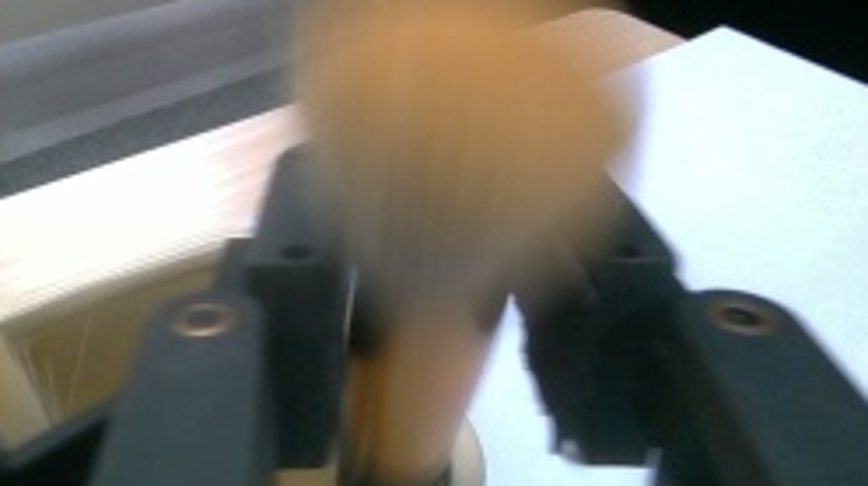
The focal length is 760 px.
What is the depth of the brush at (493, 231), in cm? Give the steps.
Physical size ≈ 2.9 cm
Edge pixels: (346, 247), (607, 219)
Size in pixels = √((607 − 346)² + (247 − 219)²) = 262 px
Distance = focal length × physical size ÷ size in pixels = 760 × 2.9 ÷ 262 = 8.4 cm
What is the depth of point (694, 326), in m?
0.069
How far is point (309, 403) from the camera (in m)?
0.080
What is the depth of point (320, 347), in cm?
7.8
